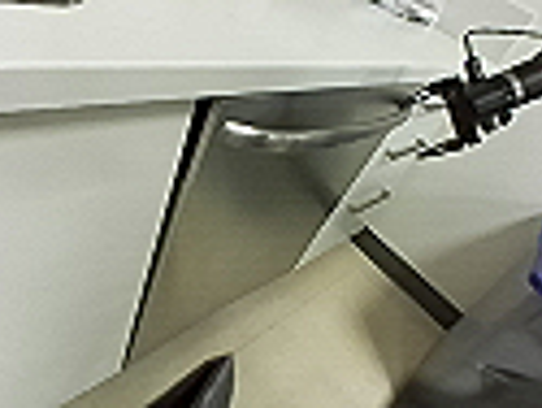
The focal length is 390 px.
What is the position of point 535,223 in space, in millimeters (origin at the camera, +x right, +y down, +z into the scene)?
(864, 64, 1251)

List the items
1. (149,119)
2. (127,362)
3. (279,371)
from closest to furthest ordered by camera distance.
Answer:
(149,119), (127,362), (279,371)

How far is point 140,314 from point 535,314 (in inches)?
32.61

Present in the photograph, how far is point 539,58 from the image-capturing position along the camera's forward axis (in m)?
0.61

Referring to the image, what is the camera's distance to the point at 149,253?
0.65 m

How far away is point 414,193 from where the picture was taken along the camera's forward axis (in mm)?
1500

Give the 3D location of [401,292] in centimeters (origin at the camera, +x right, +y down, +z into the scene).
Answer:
(54.3, 37.1, 162.0)

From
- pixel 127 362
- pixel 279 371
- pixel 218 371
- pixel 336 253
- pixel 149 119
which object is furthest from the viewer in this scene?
pixel 336 253

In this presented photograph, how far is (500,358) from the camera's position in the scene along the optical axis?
89.5 cm

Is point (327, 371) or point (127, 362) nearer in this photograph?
point (127, 362)

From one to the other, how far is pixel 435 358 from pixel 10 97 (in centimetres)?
132.8

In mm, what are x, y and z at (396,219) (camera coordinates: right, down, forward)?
(511, 62, 1577)

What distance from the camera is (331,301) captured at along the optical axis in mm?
1447

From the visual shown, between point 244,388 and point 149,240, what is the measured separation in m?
0.66

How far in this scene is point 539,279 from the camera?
0.79m

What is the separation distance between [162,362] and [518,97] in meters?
1.01

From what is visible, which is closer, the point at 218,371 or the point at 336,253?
the point at 218,371

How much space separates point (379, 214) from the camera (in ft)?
5.34

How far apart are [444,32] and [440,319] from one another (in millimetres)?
1063

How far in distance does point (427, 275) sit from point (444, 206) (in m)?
0.30

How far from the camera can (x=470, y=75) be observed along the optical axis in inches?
26.08

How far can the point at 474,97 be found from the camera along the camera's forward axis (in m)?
0.62
